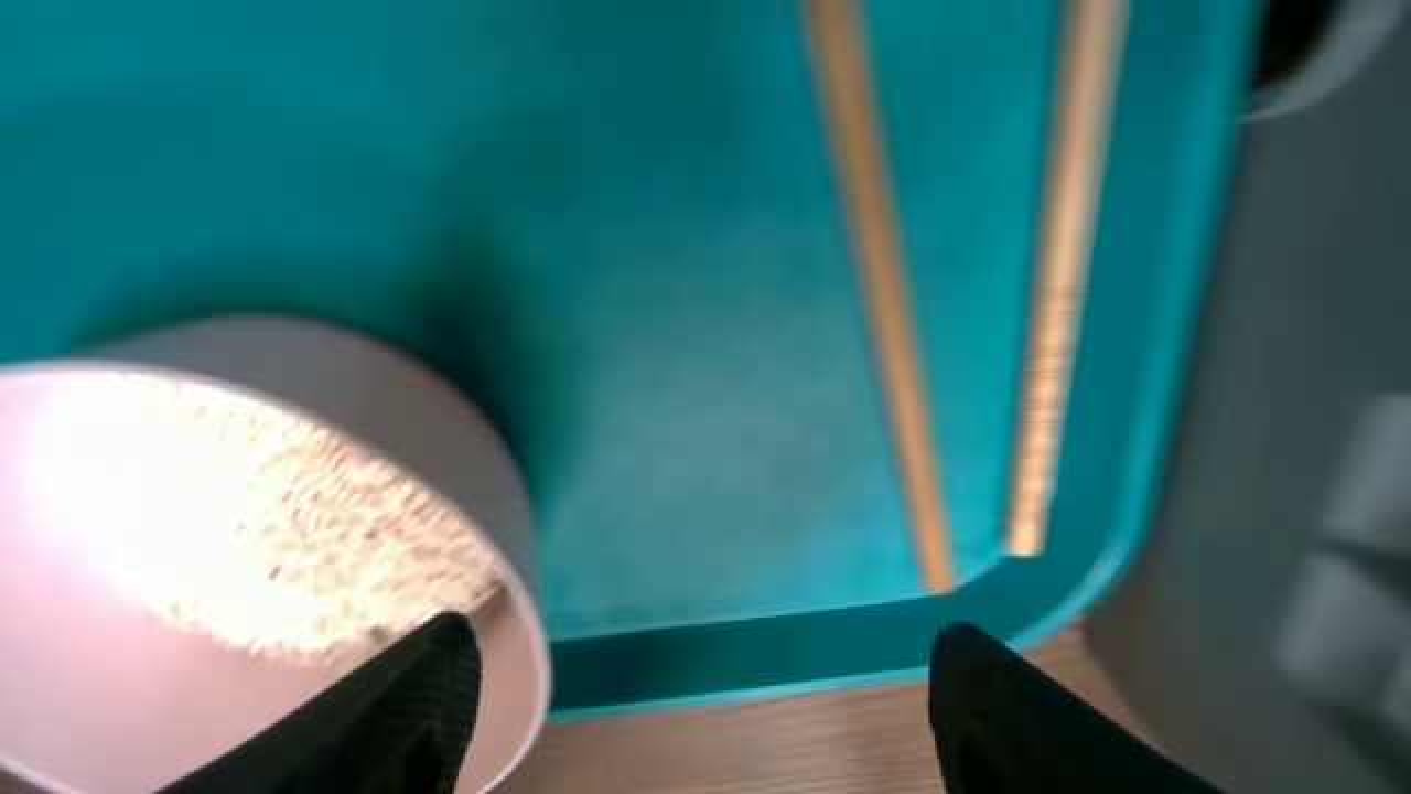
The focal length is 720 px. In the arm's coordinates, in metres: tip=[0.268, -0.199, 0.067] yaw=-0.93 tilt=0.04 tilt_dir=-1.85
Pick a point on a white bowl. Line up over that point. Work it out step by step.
White bowl: pixel (128, 698)
Going straight down, the gripper lands at: (697, 398)
Gap right in the image: about -0.134 m
Gap up in the image: about -0.070 m
Image right, in the arm's axes = (cos(yaw), sin(yaw)) = (cos(-0.93), sin(-0.93)) = (0.598, -0.802)
Image up, in the arm's axes = (-sin(yaw), cos(yaw)) = (0.802, 0.598)
Move = gap right * image right + gap up * image up = -0.134 * (0.598, -0.802) + (-0.070) * (0.802, 0.598) = (-0.136, 0.066) m
Target = tip + move = (0.268, -0.199) + (-0.136, 0.066) = (0.132, -0.133) m
Distance to move = sqrt((-0.136)^2 + 0.066^2) = 0.151 m
Lined up before moving (within 0.02 m)? 0.151 >= 0.02, so no
